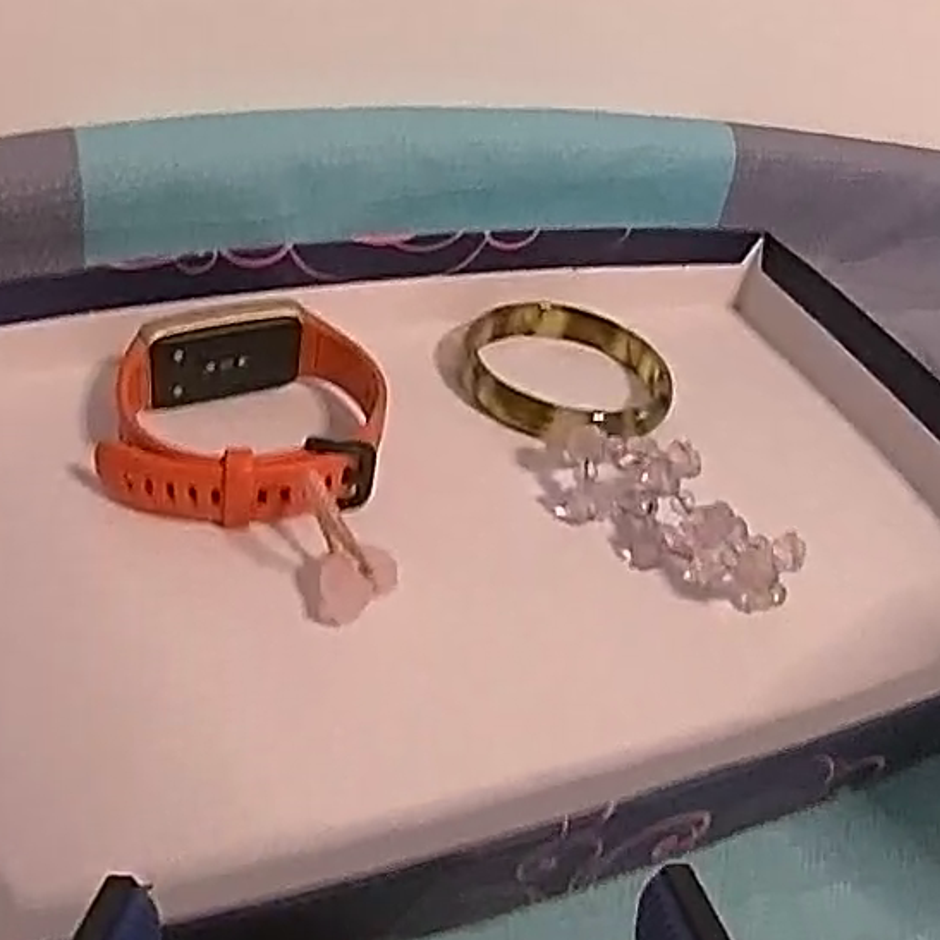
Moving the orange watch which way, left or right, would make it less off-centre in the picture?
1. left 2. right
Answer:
2. right
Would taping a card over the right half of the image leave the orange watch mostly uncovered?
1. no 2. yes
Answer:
2. yes
